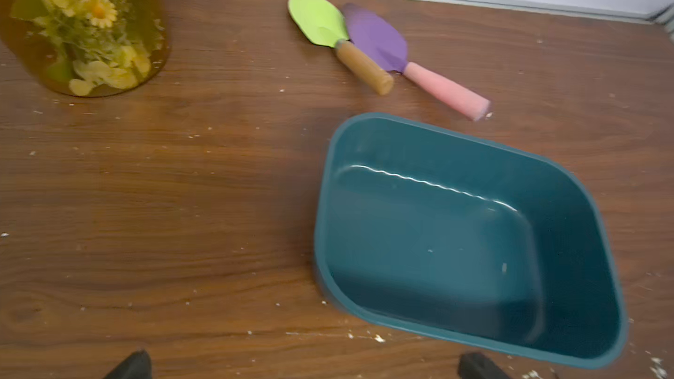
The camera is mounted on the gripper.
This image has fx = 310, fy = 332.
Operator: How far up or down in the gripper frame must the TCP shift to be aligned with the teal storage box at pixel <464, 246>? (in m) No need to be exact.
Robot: down: 0.10
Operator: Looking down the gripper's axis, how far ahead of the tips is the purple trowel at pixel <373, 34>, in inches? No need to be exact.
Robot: 15
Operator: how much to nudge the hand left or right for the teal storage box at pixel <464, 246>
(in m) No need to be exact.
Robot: right: 0.16
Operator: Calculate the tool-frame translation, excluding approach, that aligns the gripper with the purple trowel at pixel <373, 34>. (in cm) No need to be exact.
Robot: right: 10, up: 6
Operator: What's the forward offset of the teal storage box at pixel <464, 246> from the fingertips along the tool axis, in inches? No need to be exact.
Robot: 7
